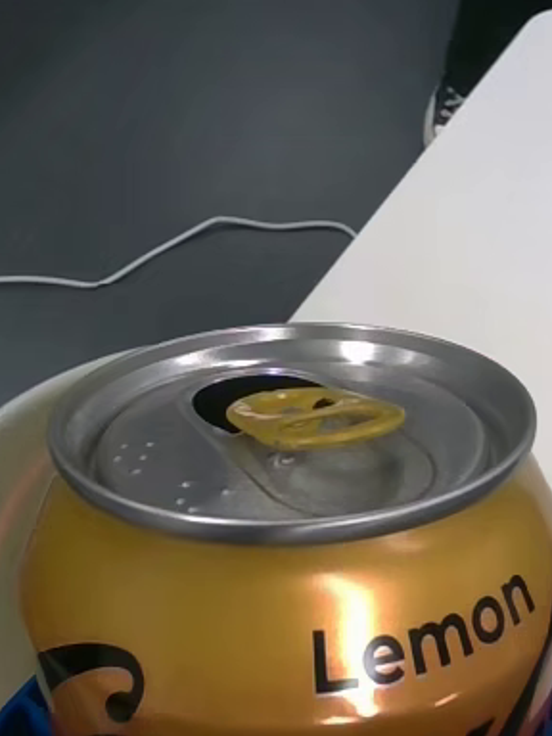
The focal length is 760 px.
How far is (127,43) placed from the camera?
157.6cm

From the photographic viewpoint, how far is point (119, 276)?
1.39m

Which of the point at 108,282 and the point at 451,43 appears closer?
the point at 108,282

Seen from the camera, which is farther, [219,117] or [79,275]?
[219,117]

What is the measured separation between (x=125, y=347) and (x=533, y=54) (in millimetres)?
905

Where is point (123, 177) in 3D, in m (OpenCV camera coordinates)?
(-0.288, -0.360, 1.463)

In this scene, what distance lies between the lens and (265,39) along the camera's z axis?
5.243 feet

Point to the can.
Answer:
[303,656]

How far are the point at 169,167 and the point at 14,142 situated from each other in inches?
11.72

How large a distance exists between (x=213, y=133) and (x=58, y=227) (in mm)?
356

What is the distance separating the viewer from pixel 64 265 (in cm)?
139.0

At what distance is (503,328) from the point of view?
1.670 feet

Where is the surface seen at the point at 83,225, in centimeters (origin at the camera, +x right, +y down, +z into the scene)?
(-35.5, -26.2, 142.1)

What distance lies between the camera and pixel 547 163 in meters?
0.56

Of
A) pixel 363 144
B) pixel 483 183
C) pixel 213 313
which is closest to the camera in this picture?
pixel 483 183

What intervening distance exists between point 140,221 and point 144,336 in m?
0.23

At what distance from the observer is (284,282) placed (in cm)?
139.5

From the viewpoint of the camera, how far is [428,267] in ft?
1.71
